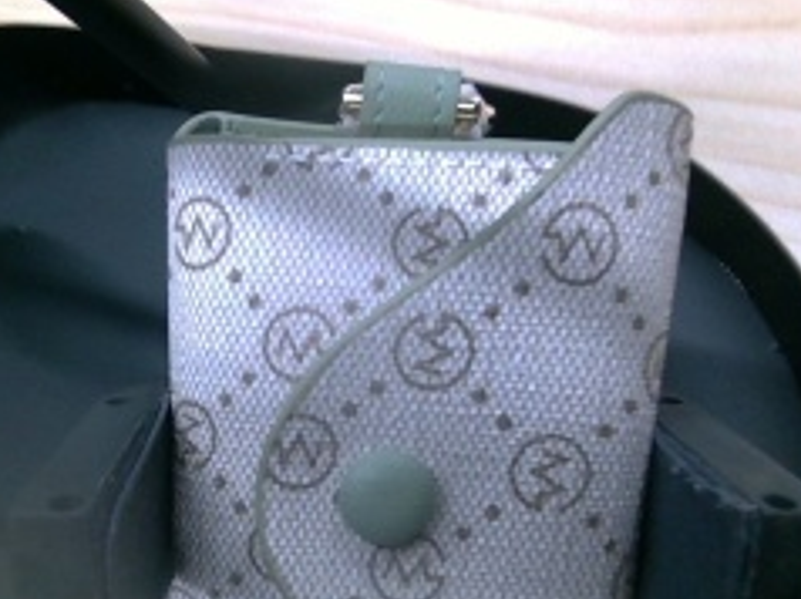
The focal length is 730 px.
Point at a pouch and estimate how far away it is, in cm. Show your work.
Pixel: (415, 489)
Edges: (177, 424), (651, 439)
Size in pixels = sqrt((651 - 177)^2 + (439 - 424)^2) = 474 px
Real size: about 5.2 cm
Depth = focal length * real size / size in pixels = 730 * 5.2 / 474 = 8.0 cm
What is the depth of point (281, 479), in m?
0.08
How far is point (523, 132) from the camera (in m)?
0.14
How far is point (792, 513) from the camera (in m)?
0.07
